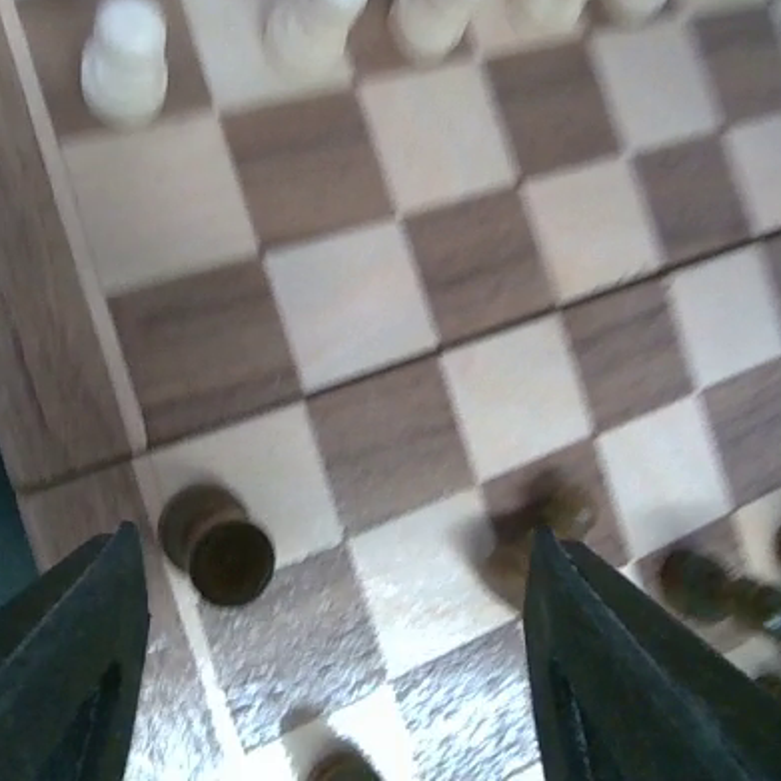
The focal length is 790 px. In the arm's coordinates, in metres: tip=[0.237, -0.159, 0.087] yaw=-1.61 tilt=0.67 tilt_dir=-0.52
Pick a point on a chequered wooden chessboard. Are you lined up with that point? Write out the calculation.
Chequered wooden chessboard: pixel (648, 266)
Where the gripper would land if lowered straight down: (277, 542)
Error right in the image: about 0.095 m
Error up in the image: about 0.055 m
Image right, in the arm's axes = (cos(yaw), sin(yaw)) = (cos(-1.61), sin(-1.61)) = (-0.039, -0.999)
Image up, in the arm's axes = (-sin(yaw), cos(yaw)) = (0.999, -0.039)
Move = error right * image right + error up * image up = 0.095 * (-0.039, -0.999) + 0.055 * (0.999, -0.039) = (0.051, -0.097) m
New position = tip + move = (0.237, -0.159) + (0.051, -0.097) = (0.288, -0.256) m
Length of the move = sqrt(0.051^2 + (-0.097)^2) = 0.110 m
Lined up (within 0.02 m)? 0.110 >= 0.02, so no
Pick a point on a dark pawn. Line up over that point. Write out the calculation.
Dark pawn: pixel (698, 586)
Where the gripper would land if lowered straight down: (277, 542)
Error right in the image: about 0.099 m
Error up in the image: about -0.017 m
Image right, in the arm's axes = (cos(yaw), sin(yaw)) = (cos(-1.61), sin(-1.61)) = (-0.039, -0.999)
Image up, in the arm's axes = (-sin(yaw), cos(yaw)) = (0.999, -0.039)
Move = error right * image right + error up * image up = 0.099 * (-0.039, -0.999) + (-0.017) * (0.999, -0.039) = (-0.021, -0.098) m
New position = tip + move = (0.237, -0.159) + (-0.021, -0.098) = (0.216, -0.257) m
Length of the move = sqrt((-0.021)^2 + (-0.098)^2) = 0.100 m
Lined up before moving (within 0.02 m)? 0.100 >= 0.02, so no
